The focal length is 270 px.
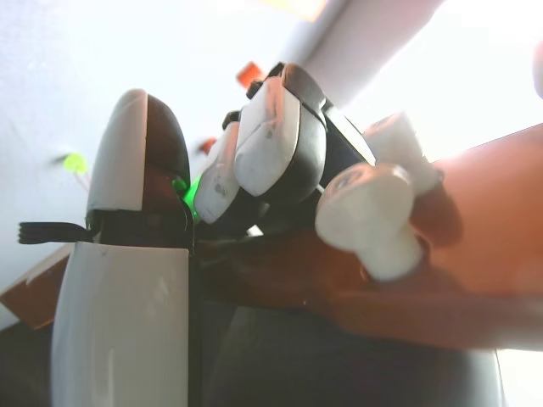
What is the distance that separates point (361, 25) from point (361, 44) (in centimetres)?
2.1

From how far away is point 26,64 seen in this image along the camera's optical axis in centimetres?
18.0

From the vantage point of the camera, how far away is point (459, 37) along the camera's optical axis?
316 mm

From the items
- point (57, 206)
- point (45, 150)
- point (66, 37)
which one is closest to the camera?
point (66, 37)

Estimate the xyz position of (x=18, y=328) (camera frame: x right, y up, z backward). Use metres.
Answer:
(-0.488, -0.213, -0.484)

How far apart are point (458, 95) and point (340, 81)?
0.15 metres

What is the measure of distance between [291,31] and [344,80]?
0.337 ft

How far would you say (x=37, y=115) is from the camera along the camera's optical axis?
8.43 inches

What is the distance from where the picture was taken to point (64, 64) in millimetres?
197

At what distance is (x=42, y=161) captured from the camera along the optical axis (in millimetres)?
253

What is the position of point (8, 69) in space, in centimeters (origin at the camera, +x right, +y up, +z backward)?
(-18.4, 9.4, -17.5)

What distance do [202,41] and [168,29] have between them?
0.126 feet

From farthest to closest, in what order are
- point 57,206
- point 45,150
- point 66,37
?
point 57,206
point 45,150
point 66,37

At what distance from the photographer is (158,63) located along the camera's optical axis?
0.25 meters

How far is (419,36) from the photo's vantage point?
0.33 m

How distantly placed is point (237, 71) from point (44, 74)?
0.618ft

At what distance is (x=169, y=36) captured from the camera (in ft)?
0.76

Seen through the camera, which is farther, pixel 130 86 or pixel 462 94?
pixel 462 94

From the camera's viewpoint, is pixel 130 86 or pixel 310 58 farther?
pixel 310 58

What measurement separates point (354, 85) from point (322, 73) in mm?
49

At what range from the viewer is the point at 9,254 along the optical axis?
0.33 metres

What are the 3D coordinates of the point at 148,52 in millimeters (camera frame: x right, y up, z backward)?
(-118, 135, -232)

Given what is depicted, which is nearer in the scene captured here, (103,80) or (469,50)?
(103,80)
